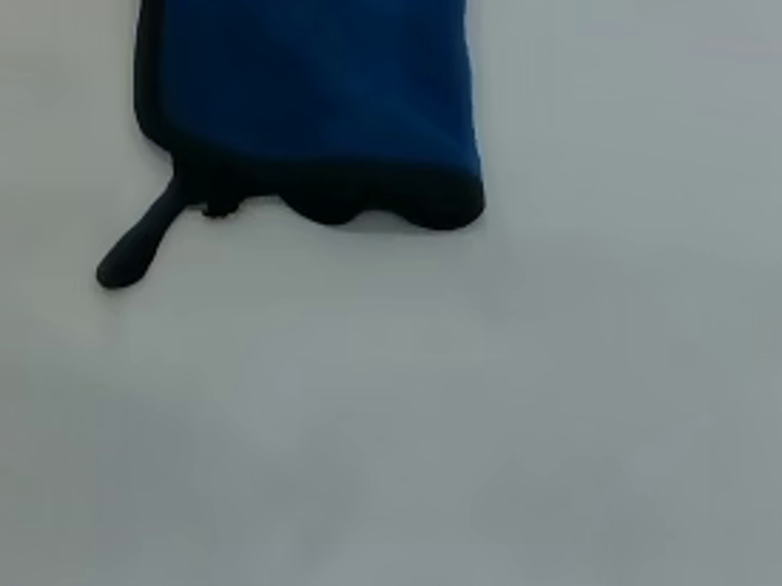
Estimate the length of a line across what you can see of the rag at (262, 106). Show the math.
Actual size ~ 11.1 cm
Opposite edges: (134, 102), (469, 113)
Size in the image = sqrt((469 - 134)**2 + (113 - 102)**2) = 335 px
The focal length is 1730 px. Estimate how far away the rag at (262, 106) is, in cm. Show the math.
Depth = focal length * actual size / size in the image = 1730 * 11.1 / 335 = 57.3 cm
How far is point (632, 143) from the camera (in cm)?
57.5
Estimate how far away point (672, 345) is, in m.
0.54
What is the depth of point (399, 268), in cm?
55.1
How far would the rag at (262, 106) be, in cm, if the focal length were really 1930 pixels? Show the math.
Depth = focal length * actual size / size in the image = 1930 * 11.1 / 335 = 63.9 cm
